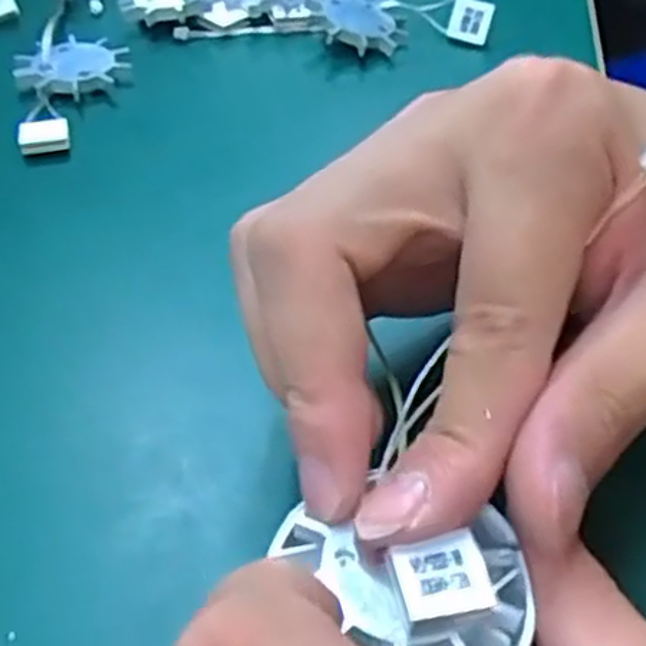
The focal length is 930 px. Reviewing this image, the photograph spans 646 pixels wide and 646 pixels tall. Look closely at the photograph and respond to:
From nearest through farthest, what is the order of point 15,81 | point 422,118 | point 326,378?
point 326,378 → point 422,118 → point 15,81

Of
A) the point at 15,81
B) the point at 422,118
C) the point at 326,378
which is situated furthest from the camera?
the point at 15,81

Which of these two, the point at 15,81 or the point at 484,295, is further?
the point at 15,81

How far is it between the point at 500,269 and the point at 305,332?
0.039m

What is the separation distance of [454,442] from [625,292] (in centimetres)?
5.2

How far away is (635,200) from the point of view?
0.180m

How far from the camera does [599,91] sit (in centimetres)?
17.8

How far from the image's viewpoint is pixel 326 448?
0.168 meters

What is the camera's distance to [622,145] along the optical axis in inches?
7.01

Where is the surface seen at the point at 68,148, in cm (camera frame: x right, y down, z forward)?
(-8.4, -5.8, 30.8)

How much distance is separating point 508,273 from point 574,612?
6.1 cm

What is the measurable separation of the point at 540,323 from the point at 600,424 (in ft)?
0.069

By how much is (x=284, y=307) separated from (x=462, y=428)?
3.9 centimetres

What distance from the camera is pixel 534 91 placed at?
0.173 m

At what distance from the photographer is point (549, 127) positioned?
172 mm

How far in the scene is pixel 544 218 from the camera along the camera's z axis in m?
0.172

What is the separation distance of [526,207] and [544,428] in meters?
0.041

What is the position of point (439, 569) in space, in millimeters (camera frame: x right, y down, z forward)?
(20, 42, 160)

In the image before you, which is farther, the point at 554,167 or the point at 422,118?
the point at 422,118

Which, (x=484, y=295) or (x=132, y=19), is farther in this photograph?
(x=132, y=19)

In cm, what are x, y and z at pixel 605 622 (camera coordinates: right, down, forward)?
(4.8, 5.1, 15.8)

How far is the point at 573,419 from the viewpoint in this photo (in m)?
0.165

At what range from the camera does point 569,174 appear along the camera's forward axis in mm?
172
